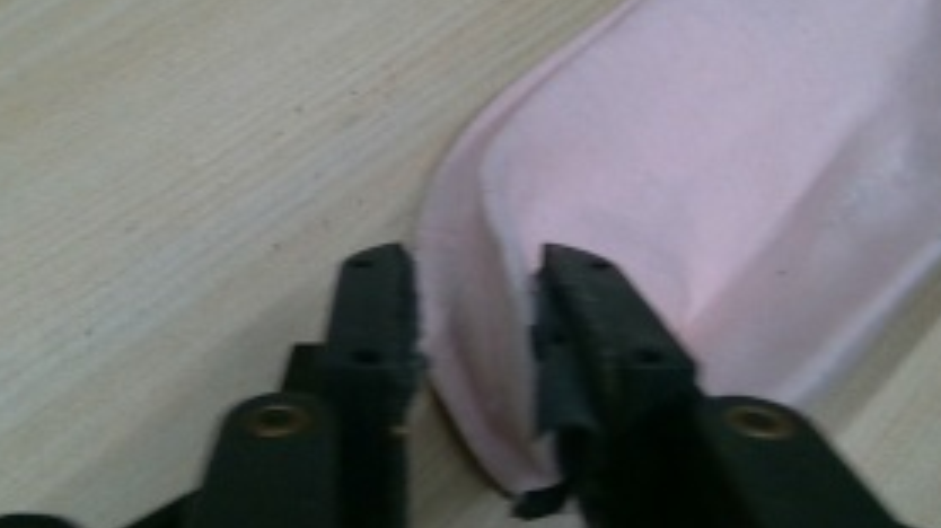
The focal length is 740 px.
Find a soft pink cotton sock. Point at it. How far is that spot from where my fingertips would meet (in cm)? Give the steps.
Where the fingertips would meet: at (472, 320), depth ≈ 11.4 cm
Soft pink cotton sock: at (766, 143), depth ≈ 13.6 cm
Forward = object depth − fingertip depth = 13.6 − 11.4 = 2.2 cm
Right of the fingertips ≈ 5.7 cm
Down from the fingertips ≈ -3.1 cm
Distance = √(forward² + right² + down²) = √(2.2² + 5.7² + (-3.1)²) = 6.9 cm
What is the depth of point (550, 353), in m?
0.089
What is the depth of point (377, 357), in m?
0.077
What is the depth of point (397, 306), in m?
0.086
